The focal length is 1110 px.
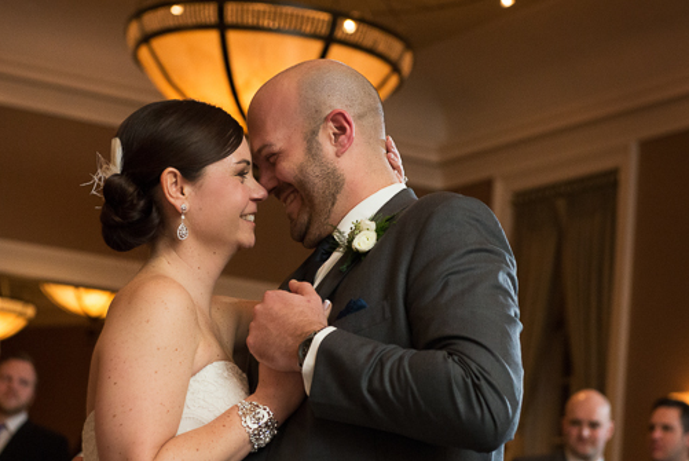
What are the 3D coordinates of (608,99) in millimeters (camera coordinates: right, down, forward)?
(1778, -881, 7578)

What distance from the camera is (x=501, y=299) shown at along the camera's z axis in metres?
1.87

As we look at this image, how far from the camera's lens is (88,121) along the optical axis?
7.90m

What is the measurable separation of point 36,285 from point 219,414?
36.1ft

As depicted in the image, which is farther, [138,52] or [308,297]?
[138,52]

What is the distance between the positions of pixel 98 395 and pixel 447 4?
5.87m

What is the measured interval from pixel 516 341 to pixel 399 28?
6.38 m

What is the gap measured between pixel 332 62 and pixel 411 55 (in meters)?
2.94

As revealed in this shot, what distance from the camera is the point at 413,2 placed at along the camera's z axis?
7616 mm

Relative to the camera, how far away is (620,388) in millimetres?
7268

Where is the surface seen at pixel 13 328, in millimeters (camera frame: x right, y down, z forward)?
(-3664, 1080, 12180)

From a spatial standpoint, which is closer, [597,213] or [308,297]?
[308,297]

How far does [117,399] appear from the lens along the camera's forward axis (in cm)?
207

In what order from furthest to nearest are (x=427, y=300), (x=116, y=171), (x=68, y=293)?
(x=68, y=293) → (x=116, y=171) → (x=427, y=300)

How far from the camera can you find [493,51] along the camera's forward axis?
8.23 m

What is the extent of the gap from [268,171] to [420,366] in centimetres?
75

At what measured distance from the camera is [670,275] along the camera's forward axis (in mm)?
7113

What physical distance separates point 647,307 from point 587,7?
1995 millimetres

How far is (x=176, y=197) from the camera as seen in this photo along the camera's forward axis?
238 cm

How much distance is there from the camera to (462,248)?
6.34ft

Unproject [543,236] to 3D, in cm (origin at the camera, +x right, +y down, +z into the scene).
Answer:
(146, 4, 825)

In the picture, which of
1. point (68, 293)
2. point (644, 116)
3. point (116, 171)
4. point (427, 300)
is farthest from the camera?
point (68, 293)

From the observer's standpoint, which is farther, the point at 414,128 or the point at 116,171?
the point at 414,128
